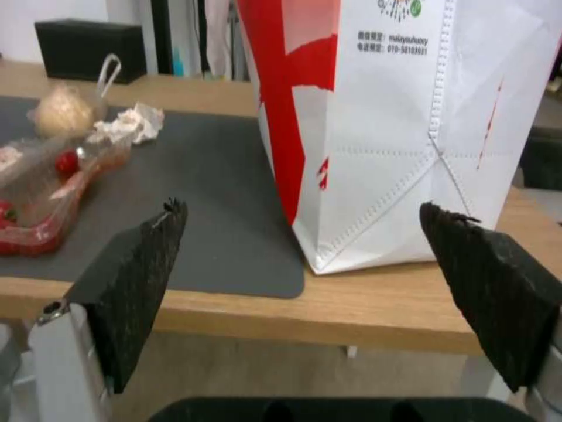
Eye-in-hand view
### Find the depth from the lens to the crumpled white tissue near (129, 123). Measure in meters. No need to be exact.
0.47 meters or so.

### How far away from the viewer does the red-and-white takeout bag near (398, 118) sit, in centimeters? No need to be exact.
Roughly 25 centimeters.

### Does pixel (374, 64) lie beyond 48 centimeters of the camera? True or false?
False

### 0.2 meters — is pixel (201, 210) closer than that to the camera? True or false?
False

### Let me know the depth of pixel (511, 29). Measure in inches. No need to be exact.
Maybe 9 inches.

